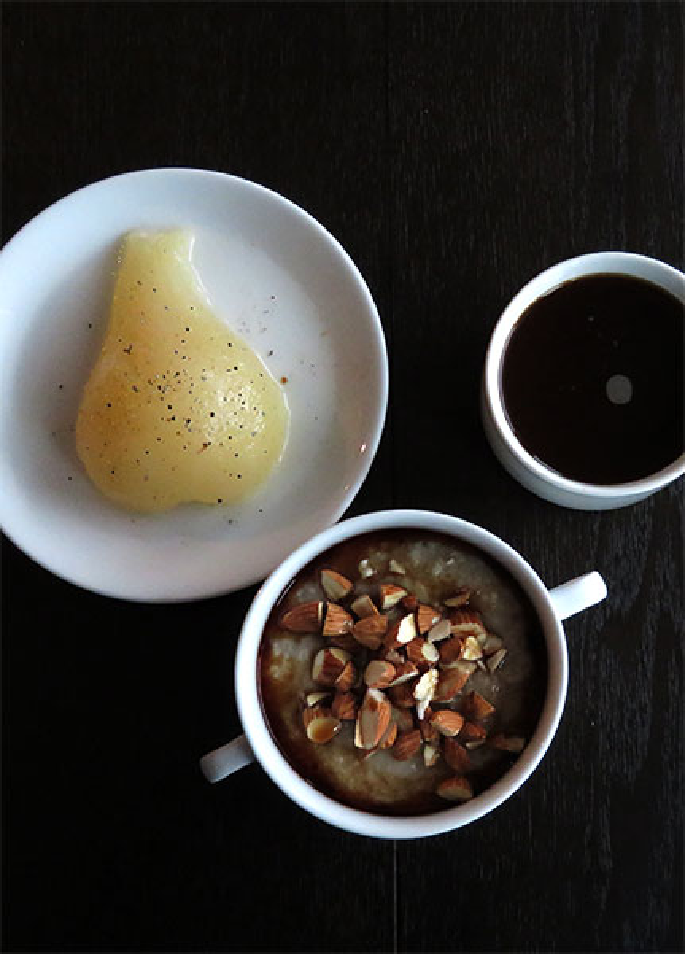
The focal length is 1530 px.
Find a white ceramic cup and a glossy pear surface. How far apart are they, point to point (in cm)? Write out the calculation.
White ceramic cup: at (353, 816), depth: about 46.4 cm
Glossy pear surface: at (175, 390), depth: about 50.7 cm
Difference across the image: about 14.4 cm
Depth difference = 50.7 - 46.4 = 4.3 cm
Distance = sqrt(difference across the image^2 + depth difference^2) = sqrt(14.4^2 + 4.3^2) = 15.0 cm
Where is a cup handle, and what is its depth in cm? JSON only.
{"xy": [577, 595], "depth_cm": 47.4}
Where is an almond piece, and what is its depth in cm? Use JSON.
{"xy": [372, 717], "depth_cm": 46.6}
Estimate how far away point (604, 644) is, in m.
0.54
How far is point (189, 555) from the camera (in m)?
0.52
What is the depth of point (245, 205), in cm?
51.9
